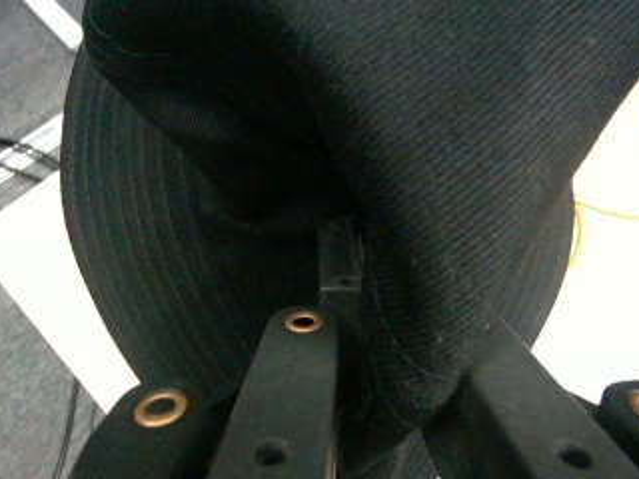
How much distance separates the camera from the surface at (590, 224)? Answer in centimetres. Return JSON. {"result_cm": 43.2}
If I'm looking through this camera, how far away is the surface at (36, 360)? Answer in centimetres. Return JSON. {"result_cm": 103.2}
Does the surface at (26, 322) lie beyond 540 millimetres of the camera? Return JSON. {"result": true}
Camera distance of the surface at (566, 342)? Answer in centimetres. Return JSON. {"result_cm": 38.9}
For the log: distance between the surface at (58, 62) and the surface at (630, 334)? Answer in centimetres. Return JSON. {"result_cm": 160.4}
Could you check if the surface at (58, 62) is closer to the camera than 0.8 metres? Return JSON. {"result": false}
